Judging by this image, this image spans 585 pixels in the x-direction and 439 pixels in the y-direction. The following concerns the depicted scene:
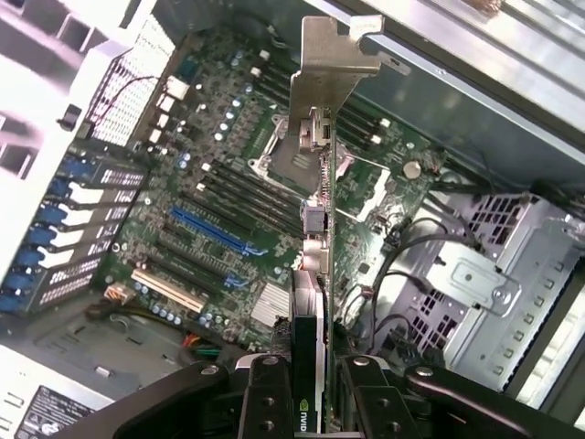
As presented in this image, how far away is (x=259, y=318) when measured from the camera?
16.00 inches

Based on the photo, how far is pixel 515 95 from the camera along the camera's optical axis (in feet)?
0.826

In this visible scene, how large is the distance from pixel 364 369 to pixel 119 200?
33.7cm

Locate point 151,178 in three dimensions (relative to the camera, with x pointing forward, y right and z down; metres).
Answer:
(0.403, -0.158, -0.050)

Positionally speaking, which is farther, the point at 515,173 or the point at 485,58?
the point at 485,58

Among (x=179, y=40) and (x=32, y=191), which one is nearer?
(x=32, y=191)

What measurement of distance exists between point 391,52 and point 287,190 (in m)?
0.187

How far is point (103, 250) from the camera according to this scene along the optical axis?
0.393 meters

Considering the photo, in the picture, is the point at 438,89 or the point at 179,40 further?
the point at 179,40

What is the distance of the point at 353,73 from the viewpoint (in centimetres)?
11.3

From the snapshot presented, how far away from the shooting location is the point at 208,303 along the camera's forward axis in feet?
1.352

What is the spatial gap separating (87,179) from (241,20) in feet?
0.700

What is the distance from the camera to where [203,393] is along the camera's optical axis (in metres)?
0.090

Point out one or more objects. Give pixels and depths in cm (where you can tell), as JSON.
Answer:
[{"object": "metal drive cage", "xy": [475, 274], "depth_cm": 33.4}, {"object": "motherboard", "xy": [228, 184], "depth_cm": 40.2}, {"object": "gpu", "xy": [315, 274]}]

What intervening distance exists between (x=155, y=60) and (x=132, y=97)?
1.61 inches

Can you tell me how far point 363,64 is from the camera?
0.362 ft

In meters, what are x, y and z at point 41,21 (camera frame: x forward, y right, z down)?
(0.387, -0.272, -0.220)

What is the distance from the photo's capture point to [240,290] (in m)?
0.412
